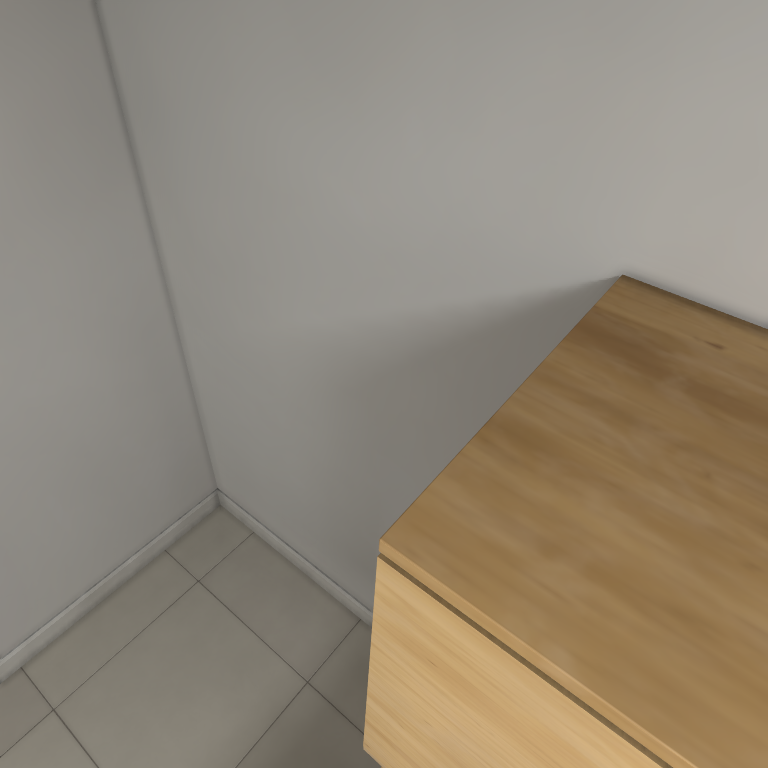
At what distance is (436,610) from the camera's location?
48.2cm

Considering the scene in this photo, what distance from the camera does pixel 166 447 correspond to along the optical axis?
210.9 centimetres

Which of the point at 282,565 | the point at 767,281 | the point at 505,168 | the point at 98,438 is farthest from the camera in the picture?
the point at 282,565

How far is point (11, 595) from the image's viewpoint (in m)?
1.843

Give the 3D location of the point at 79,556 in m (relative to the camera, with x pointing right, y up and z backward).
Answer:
(-1.081, -0.613, -2.007)

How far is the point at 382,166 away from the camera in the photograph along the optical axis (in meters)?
1.004

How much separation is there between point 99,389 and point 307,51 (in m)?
1.229

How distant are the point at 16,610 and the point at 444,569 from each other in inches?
78.86

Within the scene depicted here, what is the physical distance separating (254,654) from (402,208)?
1.755 meters

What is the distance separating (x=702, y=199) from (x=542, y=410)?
1.195ft

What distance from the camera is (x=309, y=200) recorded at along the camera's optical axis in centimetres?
116.7

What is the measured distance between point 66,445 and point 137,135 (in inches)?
37.30

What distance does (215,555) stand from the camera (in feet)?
7.732

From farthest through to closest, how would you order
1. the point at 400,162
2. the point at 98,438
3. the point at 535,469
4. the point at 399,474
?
the point at 98,438 > the point at 399,474 > the point at 400,162 > the point at 535,469

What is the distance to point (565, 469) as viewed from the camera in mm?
554

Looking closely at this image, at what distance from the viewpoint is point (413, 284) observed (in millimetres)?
1106

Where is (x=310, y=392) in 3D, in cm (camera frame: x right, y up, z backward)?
(-20.4, -2.4, -156.5)

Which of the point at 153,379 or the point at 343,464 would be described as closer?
the point at 343,464

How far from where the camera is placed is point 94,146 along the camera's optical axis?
1407 mm

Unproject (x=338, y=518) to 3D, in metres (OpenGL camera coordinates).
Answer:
(-0.151, -0.446, -1.876)

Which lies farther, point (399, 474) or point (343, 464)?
point (343, 464)

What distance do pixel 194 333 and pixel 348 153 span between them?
997mm

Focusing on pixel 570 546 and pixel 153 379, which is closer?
pixel 570 546
